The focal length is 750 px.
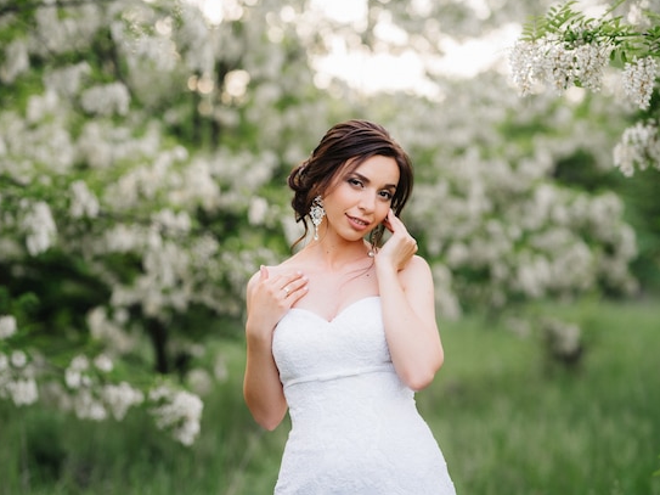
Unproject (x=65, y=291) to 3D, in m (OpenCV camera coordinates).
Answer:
(-2.61, 0.43, 7.45)

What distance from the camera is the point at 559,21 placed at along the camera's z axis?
9.02 feet

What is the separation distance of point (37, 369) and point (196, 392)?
2.69 metres

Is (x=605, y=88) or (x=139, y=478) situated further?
(x=605, y=88)

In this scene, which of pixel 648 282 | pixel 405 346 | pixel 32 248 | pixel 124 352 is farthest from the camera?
pixel 648 282

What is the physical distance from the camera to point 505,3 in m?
8.07

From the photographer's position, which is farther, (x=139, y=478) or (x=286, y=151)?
(x=286, y=151)

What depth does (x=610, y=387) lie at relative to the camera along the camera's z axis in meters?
8.73

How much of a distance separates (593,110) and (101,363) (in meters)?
7.72

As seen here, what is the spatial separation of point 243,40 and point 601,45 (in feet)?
17.1

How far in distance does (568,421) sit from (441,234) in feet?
7.69

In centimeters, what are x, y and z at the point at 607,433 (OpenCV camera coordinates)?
(238, 159, 638)

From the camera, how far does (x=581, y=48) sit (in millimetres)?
2694

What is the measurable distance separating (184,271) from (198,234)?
36 centimetres

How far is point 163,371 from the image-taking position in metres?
7.40

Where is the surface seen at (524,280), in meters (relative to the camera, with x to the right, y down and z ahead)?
(2.17, 0.37, 8.33)

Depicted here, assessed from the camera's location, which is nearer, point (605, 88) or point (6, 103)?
point (6, 103)

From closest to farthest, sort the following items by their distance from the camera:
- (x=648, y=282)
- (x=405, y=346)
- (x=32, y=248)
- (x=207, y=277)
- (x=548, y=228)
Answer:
(x=405, y=346), (x=32, y=248), (x=207, y=277), (x=548, y=228), (x=648, y=282)

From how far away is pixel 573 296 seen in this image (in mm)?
10665

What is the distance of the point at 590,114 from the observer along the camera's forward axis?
9824mm

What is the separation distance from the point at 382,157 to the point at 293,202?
16.0 inches

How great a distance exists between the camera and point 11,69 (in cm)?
538

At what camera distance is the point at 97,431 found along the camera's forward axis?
22.2 feet
